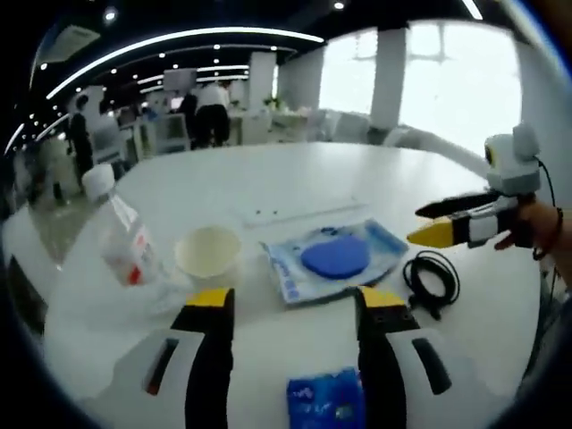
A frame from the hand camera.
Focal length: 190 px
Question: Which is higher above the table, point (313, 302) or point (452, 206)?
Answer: Point (452, 206)

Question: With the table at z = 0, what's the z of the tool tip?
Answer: 9.7 centimetres

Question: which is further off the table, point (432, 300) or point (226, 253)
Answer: Point (226, 253)

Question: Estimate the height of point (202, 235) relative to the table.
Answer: 7.7 centimetres

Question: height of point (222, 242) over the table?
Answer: 7.6 centimetres

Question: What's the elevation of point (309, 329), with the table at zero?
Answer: 0.0 centimetres

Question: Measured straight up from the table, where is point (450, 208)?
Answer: 12.5 centimetres

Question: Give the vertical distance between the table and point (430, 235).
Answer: 12.3 centimetres

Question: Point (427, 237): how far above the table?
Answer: 12.0 centimetres

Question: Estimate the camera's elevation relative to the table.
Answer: 20.6 centimetres

